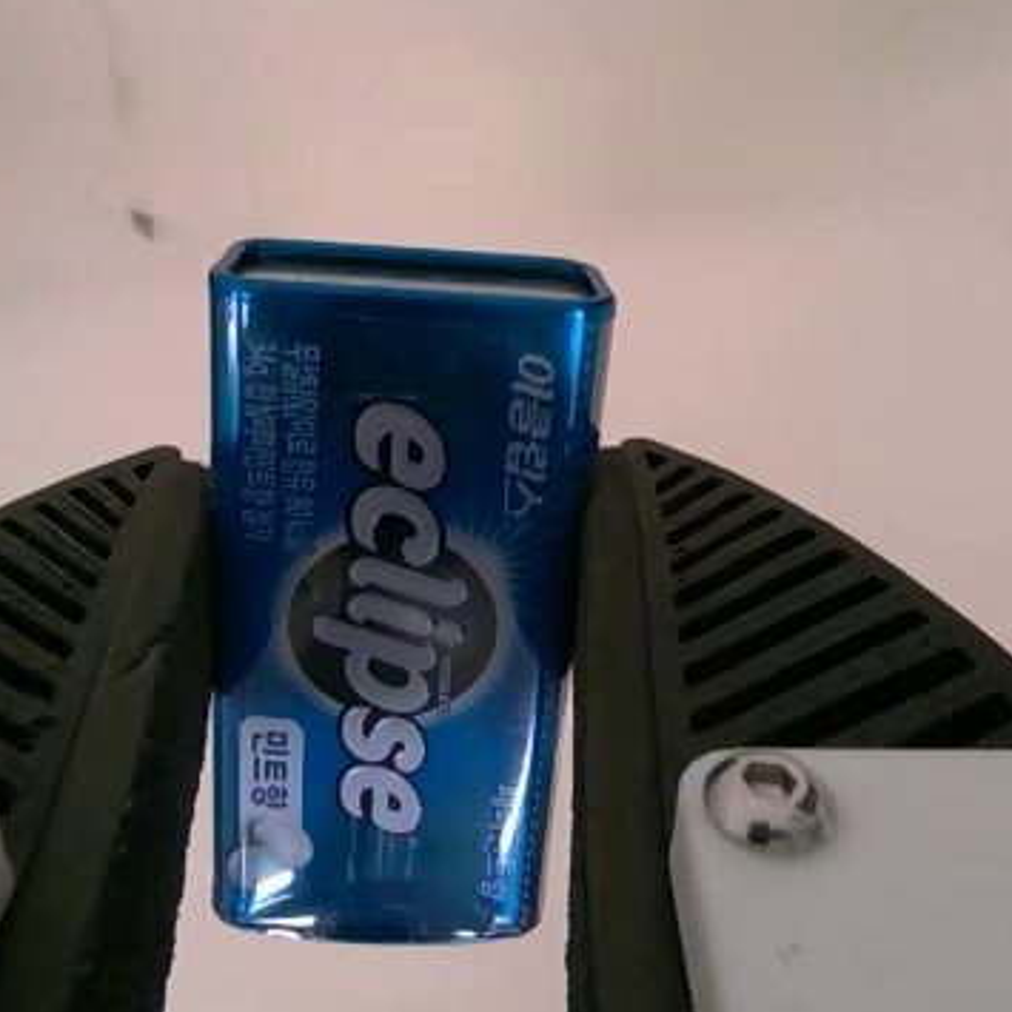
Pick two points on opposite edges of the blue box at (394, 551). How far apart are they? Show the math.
Real size ≈ 7.7 cm
Edges: (370, 940), (414, 249)
Size in pixels = √((414 - 370)² + (940 - 249)²) = 692 px
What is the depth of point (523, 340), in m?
0.109
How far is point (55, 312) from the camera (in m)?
0.282
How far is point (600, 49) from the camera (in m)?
0.290
